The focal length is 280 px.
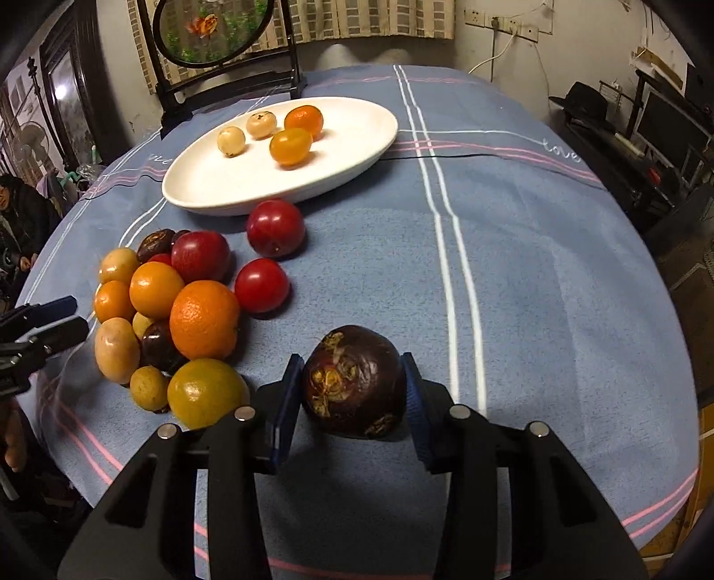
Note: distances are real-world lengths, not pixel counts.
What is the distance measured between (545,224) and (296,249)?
0.627 ft

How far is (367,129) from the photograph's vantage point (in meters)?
0.27

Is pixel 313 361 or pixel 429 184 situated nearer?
pixel 313 361

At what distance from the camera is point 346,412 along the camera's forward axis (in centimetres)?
9.3

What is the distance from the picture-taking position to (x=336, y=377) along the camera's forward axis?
97 mm

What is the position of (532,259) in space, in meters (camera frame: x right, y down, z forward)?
(0.120, -0.022, 0.155)

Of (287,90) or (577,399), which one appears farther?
(287,90)

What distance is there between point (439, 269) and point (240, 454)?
14.2 cm

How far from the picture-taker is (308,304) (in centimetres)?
15.6

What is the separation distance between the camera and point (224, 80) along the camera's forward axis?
0.89 metres

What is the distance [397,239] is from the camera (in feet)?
0.58

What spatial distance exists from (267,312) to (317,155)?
0.18 meters

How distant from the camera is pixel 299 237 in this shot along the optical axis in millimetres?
170

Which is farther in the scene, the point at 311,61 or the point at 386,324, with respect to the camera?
the point at 311,61

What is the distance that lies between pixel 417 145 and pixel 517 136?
14.2 cm

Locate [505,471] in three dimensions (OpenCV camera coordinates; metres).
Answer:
(0.069, 0.081, 0.090)

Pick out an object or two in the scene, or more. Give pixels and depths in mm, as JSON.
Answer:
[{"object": "rough tan crown", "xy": [354, 379], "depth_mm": 95}, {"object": "blue striped tablecloth", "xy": [535, 277], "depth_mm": 147}]

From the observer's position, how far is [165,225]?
231 mm
